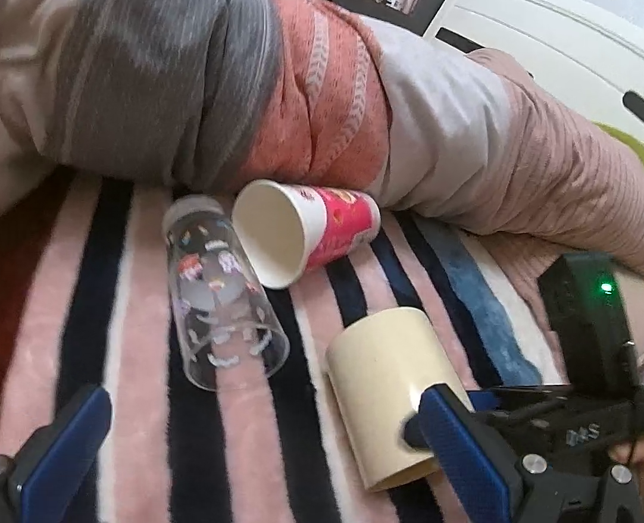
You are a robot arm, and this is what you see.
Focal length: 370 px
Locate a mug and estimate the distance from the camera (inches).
<392, 388>, 7.7 inches
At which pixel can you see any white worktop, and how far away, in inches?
not in the image
